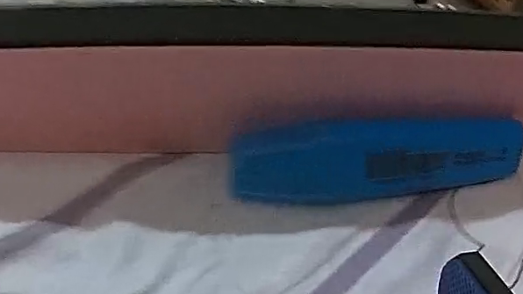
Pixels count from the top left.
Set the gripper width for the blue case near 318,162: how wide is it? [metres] About 0.025 metres, judging by the image.
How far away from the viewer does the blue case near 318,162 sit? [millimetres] Maybe 158 millimetres.
